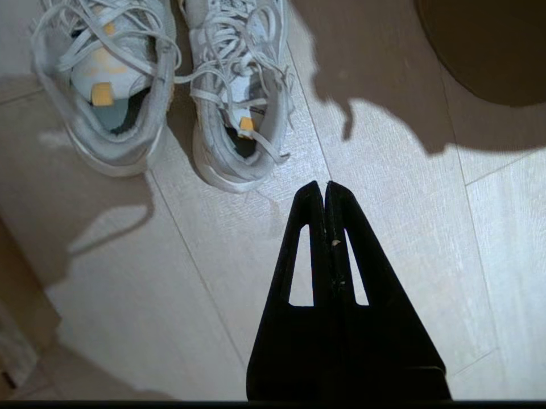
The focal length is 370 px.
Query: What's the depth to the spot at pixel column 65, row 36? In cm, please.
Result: About 31 cm.
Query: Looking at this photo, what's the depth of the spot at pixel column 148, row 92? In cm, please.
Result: About 34 cm.
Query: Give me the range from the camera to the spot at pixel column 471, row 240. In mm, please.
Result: About 561 mm.
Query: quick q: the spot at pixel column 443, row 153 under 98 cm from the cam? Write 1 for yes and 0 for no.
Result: 1
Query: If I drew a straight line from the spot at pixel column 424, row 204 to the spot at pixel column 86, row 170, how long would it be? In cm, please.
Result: About 44 cm.
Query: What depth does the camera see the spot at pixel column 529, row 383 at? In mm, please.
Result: About 667 mm.
